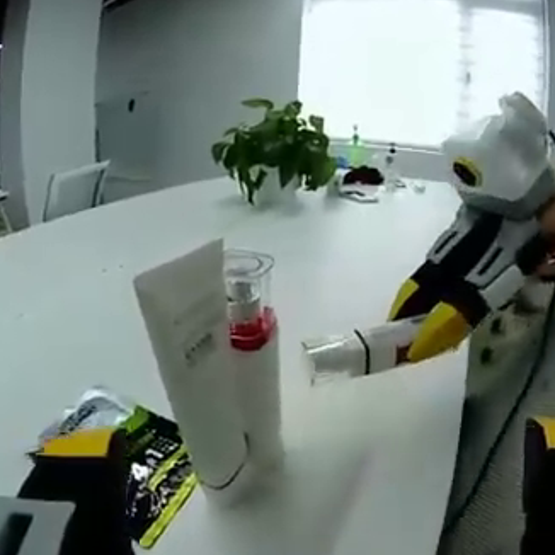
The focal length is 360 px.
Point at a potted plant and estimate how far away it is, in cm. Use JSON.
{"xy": [280, 152], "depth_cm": 101.0}
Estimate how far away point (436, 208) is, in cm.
120.4
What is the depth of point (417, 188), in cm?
162.2
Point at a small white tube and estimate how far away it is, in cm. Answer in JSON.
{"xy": [183, 295], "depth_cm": 15.4}
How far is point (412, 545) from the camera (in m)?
0.183
